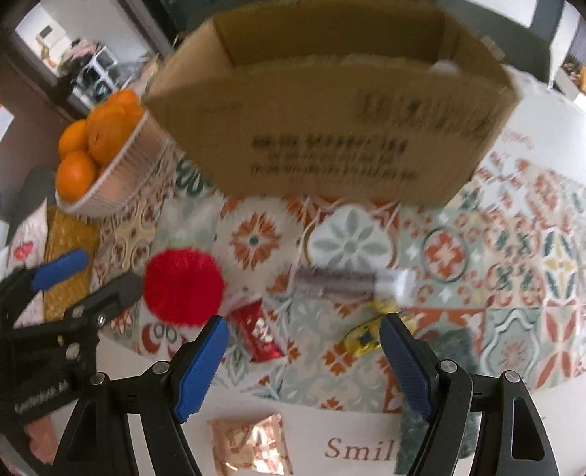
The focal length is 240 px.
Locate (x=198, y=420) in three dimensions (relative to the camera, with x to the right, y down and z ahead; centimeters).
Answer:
(-10.3, 19.0, 19.0)

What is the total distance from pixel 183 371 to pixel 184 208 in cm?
23.7

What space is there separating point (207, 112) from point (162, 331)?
0.225 metres

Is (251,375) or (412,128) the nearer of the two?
(412,128)

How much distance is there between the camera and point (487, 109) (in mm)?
83

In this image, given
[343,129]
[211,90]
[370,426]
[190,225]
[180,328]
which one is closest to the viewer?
[211,90]

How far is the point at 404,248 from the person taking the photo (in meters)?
0.205

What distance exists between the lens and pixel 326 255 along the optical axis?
21.8 centimetres

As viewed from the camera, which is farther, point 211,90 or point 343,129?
point 343,129

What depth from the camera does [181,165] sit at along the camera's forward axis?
29.7 centimetres

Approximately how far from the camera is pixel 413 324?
0.183 meters

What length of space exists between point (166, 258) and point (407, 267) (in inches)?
8.19

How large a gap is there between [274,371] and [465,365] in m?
0.167

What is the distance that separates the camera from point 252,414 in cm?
18.4

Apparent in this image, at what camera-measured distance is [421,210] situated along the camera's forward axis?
212 millimetres

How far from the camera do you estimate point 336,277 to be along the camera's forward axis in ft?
0.644

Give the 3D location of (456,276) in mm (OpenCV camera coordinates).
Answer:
(151, 34, 186)

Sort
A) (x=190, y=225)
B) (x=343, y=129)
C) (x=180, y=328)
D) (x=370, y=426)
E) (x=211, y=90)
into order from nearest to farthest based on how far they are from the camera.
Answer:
(x=211, y=90), (x=343, y=129), (x=370, y=426), (x=180, y=328), (x=190, y=225)

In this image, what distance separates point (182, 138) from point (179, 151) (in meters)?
0.179

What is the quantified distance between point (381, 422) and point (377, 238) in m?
0.171

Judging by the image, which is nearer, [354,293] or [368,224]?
[354,293]

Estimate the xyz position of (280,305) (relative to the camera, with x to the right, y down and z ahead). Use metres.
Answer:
(-0.012, 0.061, 0.213)

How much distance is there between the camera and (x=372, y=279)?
0.189 metres
